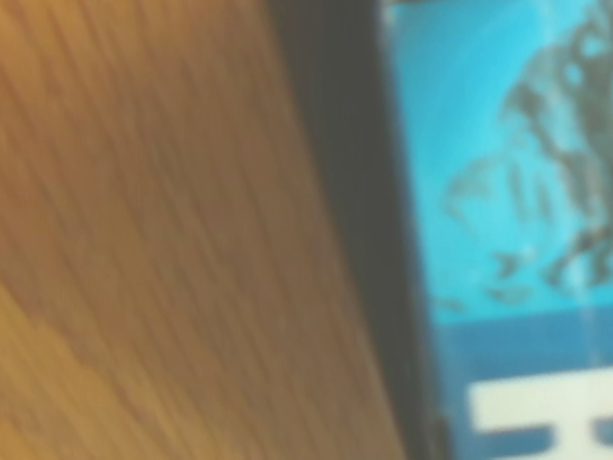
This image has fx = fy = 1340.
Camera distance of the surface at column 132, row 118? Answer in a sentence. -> The surface at column 132, row 118 sits 12.5 centimetres from the camera.
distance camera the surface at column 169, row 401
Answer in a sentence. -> The z-distance from the camera to the surface at column 169, row 401 is 15.9 centimetres.
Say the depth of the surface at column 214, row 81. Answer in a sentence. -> The surface at column 214, row 81 has a depth from the camera of 11.9 centimetres.
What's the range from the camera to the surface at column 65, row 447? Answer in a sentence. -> The camera depth at the surface at column 65, row 447 is 17.2 centimetres.
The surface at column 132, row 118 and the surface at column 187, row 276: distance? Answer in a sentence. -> In the real scene, the surface at column 132, row 118 and the surface at column 187, row 276 are separated by 2.3 centimetres, point to point.
